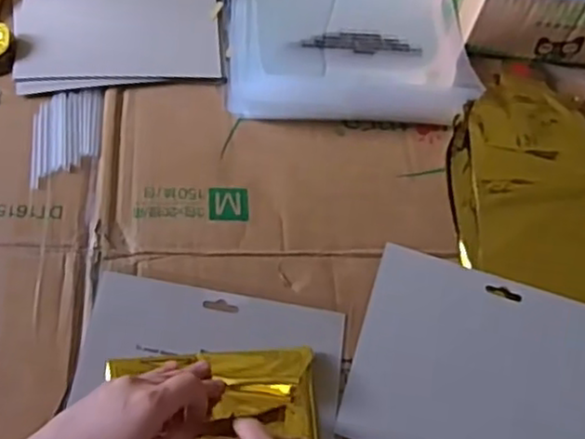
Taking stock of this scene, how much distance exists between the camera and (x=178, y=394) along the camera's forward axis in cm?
42.7

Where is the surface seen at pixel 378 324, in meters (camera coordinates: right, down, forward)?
(0.065, 0.083, 0.548)

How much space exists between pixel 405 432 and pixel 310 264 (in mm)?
148

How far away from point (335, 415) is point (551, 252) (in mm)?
234

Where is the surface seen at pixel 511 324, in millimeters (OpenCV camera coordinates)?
(168, 83, 564)

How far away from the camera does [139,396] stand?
1.351 ft

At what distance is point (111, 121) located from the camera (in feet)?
2.013

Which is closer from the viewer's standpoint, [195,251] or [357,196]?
[195,251]

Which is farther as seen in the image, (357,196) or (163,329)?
(357,196)

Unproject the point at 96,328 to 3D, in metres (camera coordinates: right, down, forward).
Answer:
(-0.152, 0.084, 0.507)

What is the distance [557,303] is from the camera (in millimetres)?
572

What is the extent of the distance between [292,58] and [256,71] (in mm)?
40

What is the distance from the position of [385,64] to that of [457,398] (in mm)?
319

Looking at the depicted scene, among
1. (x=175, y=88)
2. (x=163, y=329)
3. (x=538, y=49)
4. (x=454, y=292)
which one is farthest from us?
(x=538, y=49)

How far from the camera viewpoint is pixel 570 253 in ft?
1.969

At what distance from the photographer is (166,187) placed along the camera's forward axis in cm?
58.3

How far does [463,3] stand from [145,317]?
45.5 centimetres

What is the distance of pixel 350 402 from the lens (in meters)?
0.513

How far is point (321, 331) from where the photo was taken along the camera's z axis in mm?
533

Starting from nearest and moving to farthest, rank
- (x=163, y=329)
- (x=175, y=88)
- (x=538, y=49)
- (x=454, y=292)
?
(x=163, y=329)
(x=454, y=292)
(x=175, y=88)
(x=538, y=49)

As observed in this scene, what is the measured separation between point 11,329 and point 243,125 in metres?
0.275

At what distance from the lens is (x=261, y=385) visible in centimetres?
50.2

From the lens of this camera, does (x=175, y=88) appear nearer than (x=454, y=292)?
No
